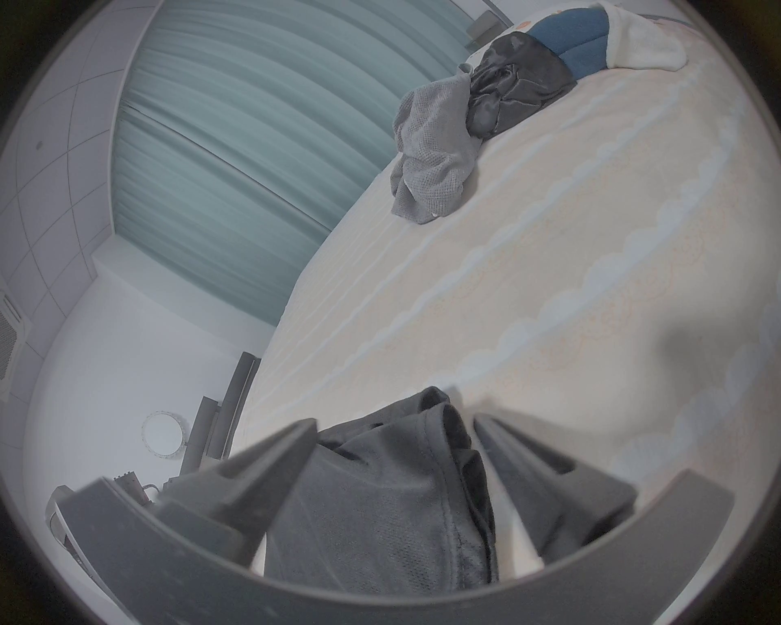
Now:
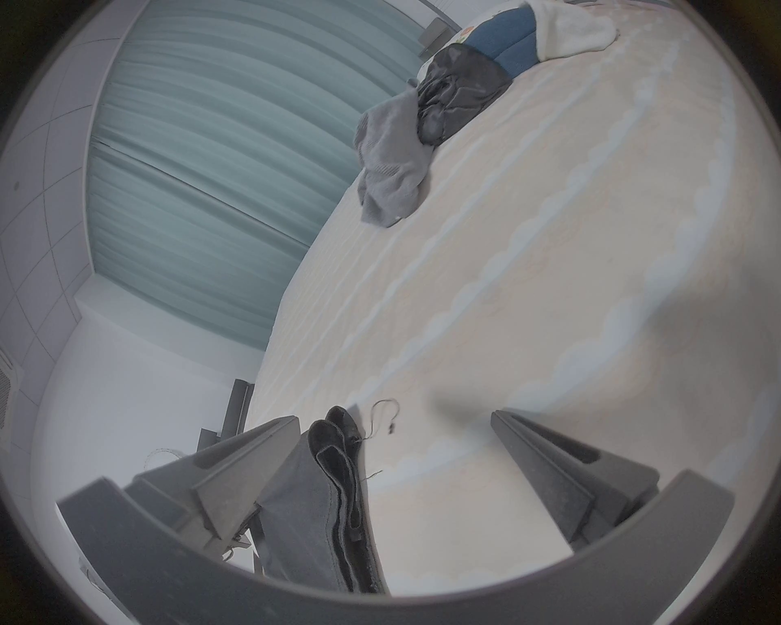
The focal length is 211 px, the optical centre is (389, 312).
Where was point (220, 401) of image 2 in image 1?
[225, 371]
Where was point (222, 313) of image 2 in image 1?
[237, 286]
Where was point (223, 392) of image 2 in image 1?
[229, 362]
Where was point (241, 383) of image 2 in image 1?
[248, 356]
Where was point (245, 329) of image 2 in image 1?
[258, 304]
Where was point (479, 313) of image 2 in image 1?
[536, 364]
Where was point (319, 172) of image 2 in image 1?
[350, 155]
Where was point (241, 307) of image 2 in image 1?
[257, 282]
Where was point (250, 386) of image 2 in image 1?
[257, 360]
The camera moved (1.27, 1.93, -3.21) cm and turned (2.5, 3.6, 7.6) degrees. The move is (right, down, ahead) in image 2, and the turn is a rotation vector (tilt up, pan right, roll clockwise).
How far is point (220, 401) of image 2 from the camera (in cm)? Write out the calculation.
Match in image 1: (225, 371)
Lens distortion: too large to triangulate
Estimated depth ≈ 192.1 cm
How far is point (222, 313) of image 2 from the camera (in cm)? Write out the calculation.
Match in image 1: (237, 286)
Lens distortion: too large to triangulate
Estimated depth ≈ 186.2 cm
